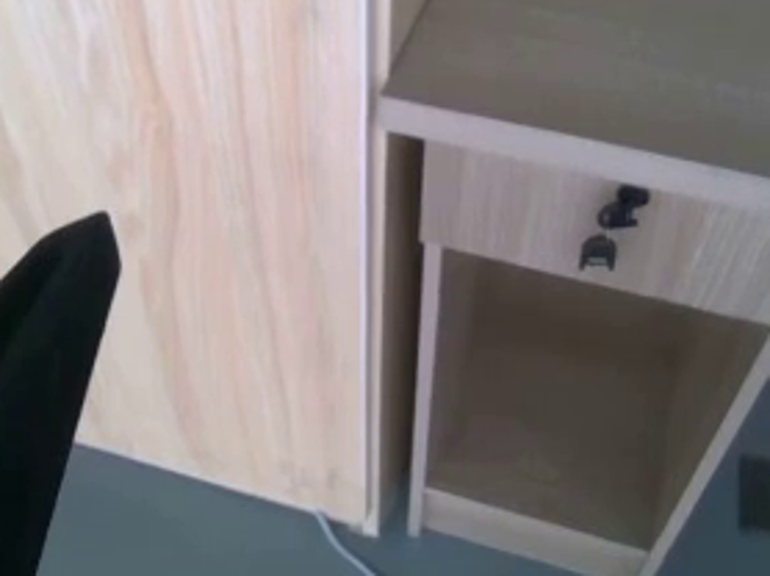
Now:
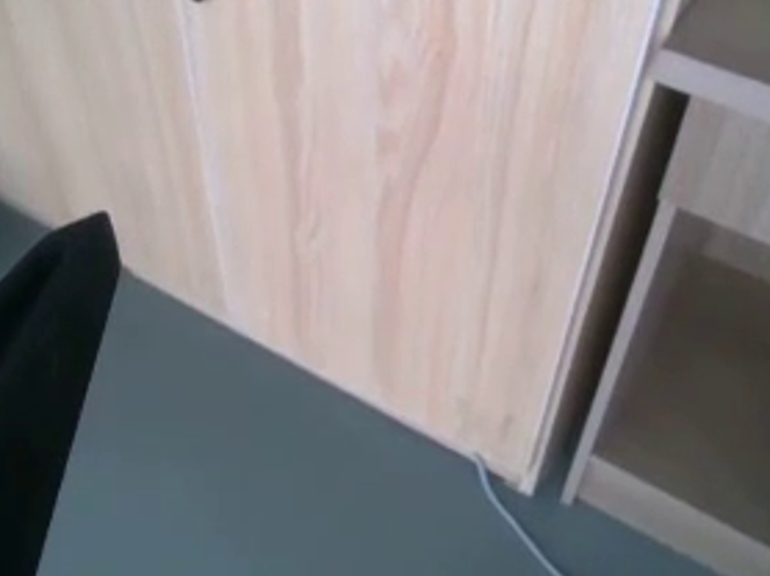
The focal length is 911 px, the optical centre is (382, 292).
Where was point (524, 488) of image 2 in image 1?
[369, 531]
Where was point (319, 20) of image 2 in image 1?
[23, 111]
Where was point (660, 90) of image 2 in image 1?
[392, 137]
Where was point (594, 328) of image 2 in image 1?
[394, 370]
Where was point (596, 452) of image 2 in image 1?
[430, 484]
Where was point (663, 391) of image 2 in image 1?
[486, 404]
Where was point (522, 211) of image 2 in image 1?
[288, 274]
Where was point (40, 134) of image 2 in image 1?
out of view
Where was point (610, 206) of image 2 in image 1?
[374, 256]
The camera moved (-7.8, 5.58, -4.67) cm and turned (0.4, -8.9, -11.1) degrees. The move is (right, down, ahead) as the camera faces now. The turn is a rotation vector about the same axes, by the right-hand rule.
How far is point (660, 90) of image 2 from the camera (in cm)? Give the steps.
In image 1: (392, 137)
Lens distortion: small
With the camera's turn undone = (392, 137) rotated by (-0.4, 8.9, 11.1) degrees = (564, 160)
Parallax in x = 564 - 660 = -96 px
Pixels from centre = 564 - 382 = 182 px
Depth = (focal length * move right - pixels from centre * move ahead) / parallax = (911 * (-7.8) - 182 * (-4.67)) / (-96) = (-7105.8 - (-849.94)) / (-96) = -6255.86 / (-96) = 65.2 cm
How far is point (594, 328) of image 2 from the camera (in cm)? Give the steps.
In image 1: (394, 370)
Lens distortion: small
With the camera's turn undone = (394, 370) rotated by (-0.4, 8.9, 11.1) degrees = (520, 392)
Parallax in x = 520 - 594 = -74 px
Pixels from centre = 520 - 382 = 138 px
Depth = (focal length * move right - pixels from centre * move ahead) / parallax = (911 * (-7.8) - 138 * (-4.67)) / (-74) = (-7105.8 - (-644.46)) / (-74) = -6461.34 / (-74) = 87.3 cm
